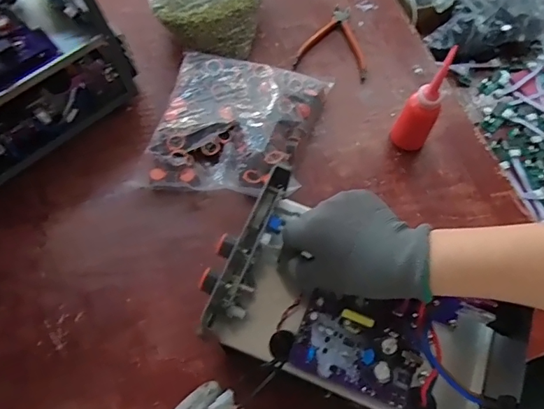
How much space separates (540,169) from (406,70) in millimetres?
263

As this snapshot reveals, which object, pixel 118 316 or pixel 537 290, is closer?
pixel 537 290

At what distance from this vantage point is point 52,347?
0.502m

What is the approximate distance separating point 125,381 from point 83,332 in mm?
77

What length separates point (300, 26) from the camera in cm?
69.4

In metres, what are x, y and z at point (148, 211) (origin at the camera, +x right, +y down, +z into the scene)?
(-0.157, 0.009, 0.569)

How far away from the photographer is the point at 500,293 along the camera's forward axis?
12.11 inches

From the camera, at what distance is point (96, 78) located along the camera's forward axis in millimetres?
607

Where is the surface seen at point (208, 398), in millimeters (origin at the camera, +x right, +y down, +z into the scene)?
(-48, 146, 336)

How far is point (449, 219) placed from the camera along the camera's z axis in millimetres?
577

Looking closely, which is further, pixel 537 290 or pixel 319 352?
pixel 319 352

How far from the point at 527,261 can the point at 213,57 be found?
498mm

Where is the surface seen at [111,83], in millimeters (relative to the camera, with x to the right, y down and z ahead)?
(-224, -168, 623)

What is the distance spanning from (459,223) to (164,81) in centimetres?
46.5

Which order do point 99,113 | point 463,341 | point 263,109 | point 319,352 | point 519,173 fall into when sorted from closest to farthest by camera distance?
1. point 319,352
2. point 463,341
3. point 263,109
4. point 99,113
5. point 519,173

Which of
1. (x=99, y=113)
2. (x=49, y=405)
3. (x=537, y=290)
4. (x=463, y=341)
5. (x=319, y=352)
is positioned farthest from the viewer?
(x=99, y=113)

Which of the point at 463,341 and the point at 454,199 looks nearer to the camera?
the point at 463,341

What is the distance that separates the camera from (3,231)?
0.561 m

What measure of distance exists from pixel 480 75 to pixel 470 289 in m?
0.608

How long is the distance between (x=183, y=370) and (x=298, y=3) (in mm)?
569

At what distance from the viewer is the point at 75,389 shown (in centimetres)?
48.6

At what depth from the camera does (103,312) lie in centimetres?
52.2

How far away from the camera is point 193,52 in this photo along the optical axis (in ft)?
2.156
